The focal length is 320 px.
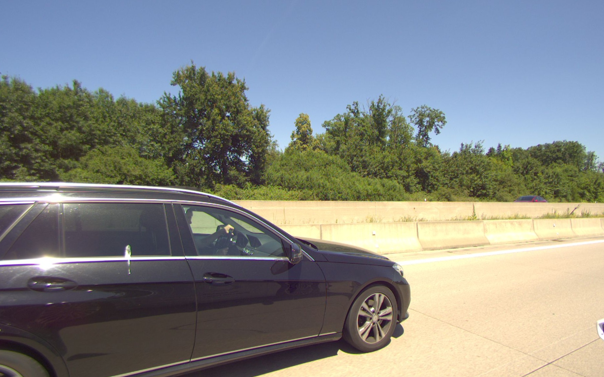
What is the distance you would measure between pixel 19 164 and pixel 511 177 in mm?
74592

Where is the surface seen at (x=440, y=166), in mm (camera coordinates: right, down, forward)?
(23366, -3652, 55018)

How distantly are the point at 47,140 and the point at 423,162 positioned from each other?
171ft

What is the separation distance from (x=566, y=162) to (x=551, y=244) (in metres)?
83.8

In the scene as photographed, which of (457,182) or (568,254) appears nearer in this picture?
(568,254)

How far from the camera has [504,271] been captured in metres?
6.53

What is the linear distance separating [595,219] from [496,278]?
1612cm

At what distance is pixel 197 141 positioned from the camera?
47.1 meters

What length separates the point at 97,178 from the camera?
29765 millimetres

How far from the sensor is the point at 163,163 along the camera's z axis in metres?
39.0

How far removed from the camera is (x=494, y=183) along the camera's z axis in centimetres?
5628

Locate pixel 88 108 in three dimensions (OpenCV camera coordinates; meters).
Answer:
(-28.87, -10.35, 43.47)

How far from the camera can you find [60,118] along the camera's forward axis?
137ft

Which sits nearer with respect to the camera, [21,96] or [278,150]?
[21,96]

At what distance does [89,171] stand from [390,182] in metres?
34.0

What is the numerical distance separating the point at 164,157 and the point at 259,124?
1275 cm

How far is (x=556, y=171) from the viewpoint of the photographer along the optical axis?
222ft

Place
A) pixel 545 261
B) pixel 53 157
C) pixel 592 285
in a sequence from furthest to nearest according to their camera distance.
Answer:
pixel 53 157 → pixel 545 261 → pixel 592 285

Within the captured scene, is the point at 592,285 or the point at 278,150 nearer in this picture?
the point at 592,285

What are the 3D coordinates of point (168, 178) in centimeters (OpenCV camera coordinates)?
(-1499, -113, 3620)

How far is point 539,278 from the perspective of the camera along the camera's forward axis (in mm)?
5943

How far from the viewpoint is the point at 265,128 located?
1610 inches

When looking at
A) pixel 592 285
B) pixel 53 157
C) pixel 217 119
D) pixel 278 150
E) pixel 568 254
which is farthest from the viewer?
pixel 278 150
